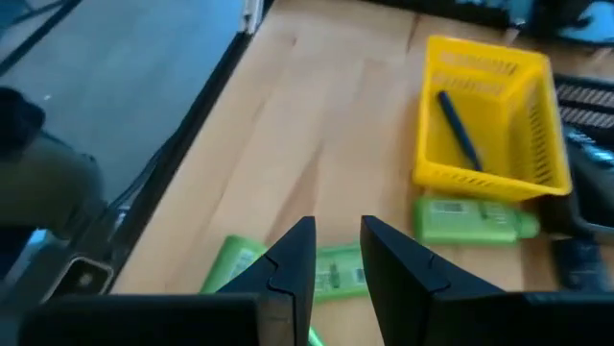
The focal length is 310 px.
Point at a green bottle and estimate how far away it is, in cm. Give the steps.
Location: (471, 220)
Endpoints: (414, 219), (537, 222)
Size in the image = √((537 - 414)² + (222 - 219)²) = 123 px
Real size ≈ 10.0 cm
Distance from the camera = focal length × real size / size in the image = 310 × 10.0 / 123 = 25.2 cm
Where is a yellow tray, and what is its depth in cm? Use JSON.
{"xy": [537, 144], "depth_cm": 26.7}
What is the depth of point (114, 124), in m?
0.313
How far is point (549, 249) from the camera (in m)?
0.260
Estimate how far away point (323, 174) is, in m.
0.292
